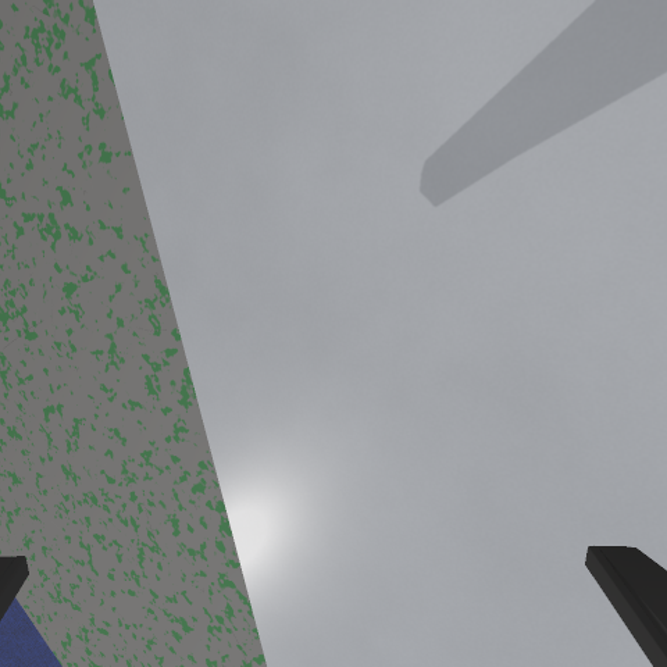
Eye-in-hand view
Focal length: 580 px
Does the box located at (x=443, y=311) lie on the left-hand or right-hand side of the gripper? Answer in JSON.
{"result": "right"}

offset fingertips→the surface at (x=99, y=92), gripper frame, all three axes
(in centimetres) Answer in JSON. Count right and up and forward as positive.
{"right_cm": -9.4, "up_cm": 9.6, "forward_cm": 19.9}

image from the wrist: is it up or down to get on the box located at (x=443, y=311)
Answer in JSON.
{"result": "up"}

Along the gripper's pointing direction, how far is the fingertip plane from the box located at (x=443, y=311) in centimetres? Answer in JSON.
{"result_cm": 3.7}

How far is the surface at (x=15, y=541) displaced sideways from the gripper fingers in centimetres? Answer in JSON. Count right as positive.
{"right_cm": -19.8}

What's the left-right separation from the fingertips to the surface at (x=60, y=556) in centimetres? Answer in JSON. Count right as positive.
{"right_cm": -15.8}

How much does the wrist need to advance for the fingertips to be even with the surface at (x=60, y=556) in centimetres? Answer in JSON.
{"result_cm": 21.9}

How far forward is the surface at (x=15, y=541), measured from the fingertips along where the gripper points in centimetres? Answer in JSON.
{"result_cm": 24.1}

